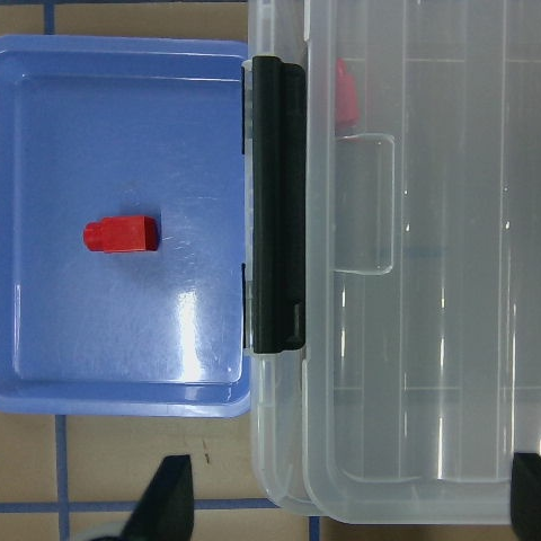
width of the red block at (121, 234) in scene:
3 cm
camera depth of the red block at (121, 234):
46 cm
